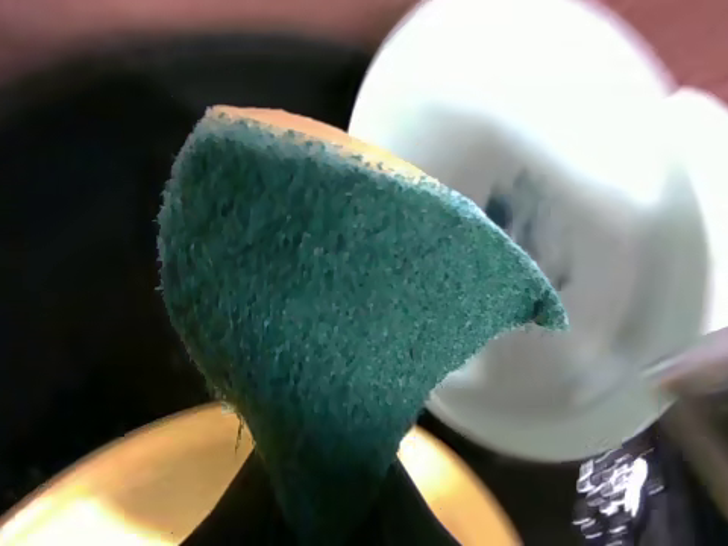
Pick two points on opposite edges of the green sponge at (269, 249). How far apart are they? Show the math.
Physical span ≈ 5.0 cm
Edges: (178, 155), (422, 407)
Span in the image = √((422 − 178)² + (407 − 155)²) = 351 px
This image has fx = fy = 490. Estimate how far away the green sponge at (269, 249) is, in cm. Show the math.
Distance from the camera = focal length × physical span ÷ span in the image = 490 × 5.0 ÷ 351 = 7.0 cm
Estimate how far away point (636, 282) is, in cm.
22.7
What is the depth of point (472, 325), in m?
0.074
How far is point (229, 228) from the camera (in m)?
0.066
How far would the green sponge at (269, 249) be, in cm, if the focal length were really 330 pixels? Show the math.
Distance from the camera = focal length × physical span ÷ span in the image = 330 × 5.0 ÷ 351 = 4.7 cm
